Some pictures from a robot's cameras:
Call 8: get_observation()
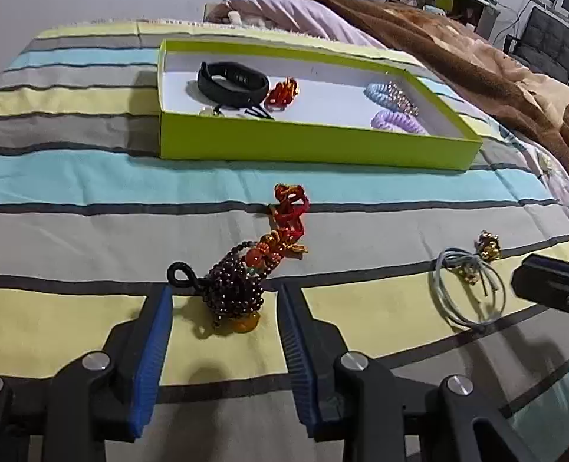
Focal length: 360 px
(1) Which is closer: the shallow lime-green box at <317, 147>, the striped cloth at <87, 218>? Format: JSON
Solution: {"answer": "striped cloth"}
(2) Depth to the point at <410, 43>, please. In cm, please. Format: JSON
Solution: {"answer_cm": 69.8}
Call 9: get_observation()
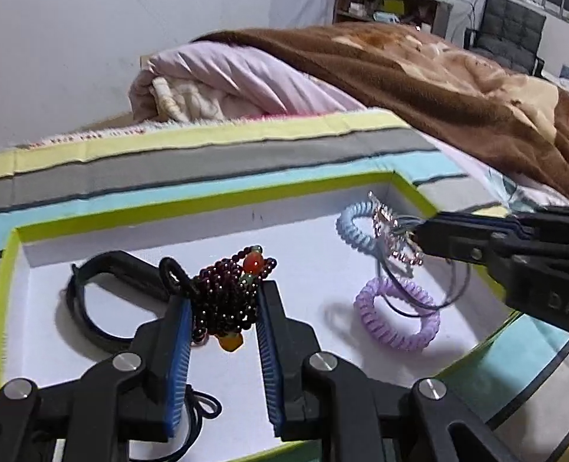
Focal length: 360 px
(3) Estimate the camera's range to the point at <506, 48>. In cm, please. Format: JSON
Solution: {"answer_cm": 176.5}
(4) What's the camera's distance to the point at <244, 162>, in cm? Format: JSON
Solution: {"answer_cm": 31.4}
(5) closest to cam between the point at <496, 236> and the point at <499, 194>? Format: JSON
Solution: {"answer": "point at <496, 236>"}
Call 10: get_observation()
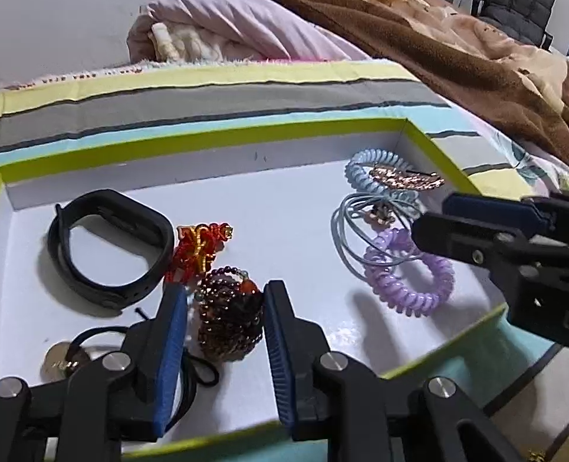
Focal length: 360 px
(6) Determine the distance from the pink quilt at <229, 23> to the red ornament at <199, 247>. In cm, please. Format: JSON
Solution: {"answer_cm": 47.6}
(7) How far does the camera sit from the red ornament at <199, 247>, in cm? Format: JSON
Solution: {"answer_cm": 15.9}
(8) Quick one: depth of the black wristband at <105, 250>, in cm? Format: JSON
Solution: {"answer_cm": 16.8}
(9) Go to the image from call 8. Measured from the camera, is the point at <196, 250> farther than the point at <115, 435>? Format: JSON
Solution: {"answer": true}
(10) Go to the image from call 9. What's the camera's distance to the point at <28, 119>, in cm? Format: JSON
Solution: {"answer_cm": 93.1}
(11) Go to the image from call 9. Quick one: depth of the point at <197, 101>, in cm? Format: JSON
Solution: {"answer_cm": 57.3}
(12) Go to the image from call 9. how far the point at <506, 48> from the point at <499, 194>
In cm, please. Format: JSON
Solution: {"answer_cm": 204.8}
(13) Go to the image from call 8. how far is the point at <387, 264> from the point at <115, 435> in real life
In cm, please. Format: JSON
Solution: {"answer_cm": 17.4}
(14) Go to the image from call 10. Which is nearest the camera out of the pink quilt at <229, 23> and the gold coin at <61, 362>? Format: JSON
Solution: {"answer": "gold coin"}
